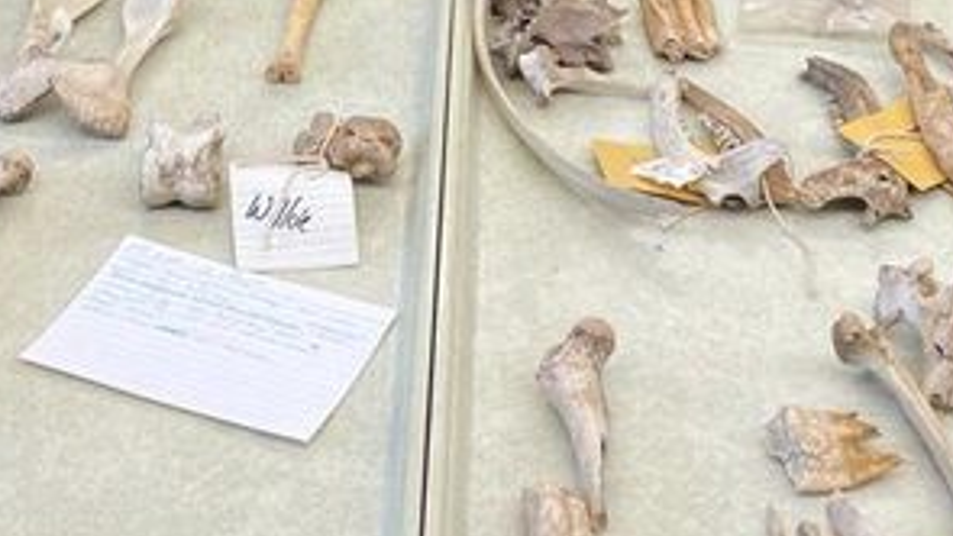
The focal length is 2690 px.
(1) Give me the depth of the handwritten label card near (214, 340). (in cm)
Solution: around 120.5 cm
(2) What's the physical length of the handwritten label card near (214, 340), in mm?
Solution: around 143 mm
